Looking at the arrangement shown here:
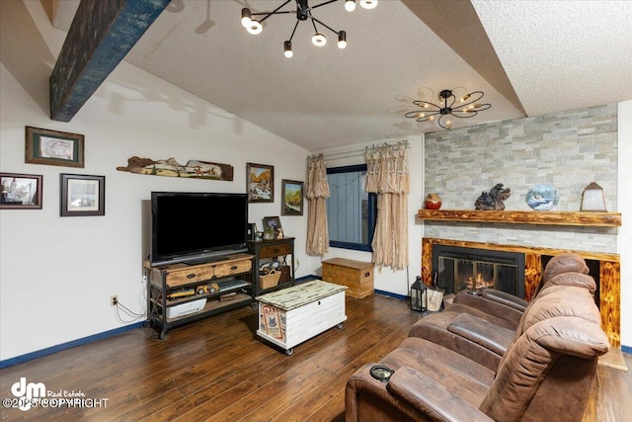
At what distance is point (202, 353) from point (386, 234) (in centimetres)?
279

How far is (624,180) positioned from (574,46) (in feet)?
5.27

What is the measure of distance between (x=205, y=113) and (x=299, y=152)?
176 centimetres

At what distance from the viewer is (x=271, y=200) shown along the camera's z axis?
466cm

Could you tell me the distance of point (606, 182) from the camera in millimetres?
2816

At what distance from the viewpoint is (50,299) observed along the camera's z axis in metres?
2.69

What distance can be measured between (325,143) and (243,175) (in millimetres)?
1461

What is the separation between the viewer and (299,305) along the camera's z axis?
2.73 m

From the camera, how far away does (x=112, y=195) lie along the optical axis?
3064mm

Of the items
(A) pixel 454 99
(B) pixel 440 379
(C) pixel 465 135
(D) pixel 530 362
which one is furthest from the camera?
(C) pixel 465 135

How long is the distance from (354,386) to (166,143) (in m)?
3.28

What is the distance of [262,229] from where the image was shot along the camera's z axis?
4.56m

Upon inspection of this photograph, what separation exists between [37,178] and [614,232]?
17.6 feet

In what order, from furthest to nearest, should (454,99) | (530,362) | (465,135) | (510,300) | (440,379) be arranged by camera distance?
(465,135) → (454,99) → (510,300) → (440,379) → (530,362)

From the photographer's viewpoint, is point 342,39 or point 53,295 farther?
point 53,295

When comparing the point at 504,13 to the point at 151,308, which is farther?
the point at 151,308

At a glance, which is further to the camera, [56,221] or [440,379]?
[56,221]

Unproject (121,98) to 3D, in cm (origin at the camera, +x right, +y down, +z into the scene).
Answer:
(-207, -120, 312)

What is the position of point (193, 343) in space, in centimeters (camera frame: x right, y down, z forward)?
(-123, 132, 292)

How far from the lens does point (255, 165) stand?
4.38 meters

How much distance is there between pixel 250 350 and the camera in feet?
9.14

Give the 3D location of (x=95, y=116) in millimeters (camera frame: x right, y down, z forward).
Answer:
(-2222, -954, 2941)

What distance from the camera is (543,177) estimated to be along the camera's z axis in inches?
124
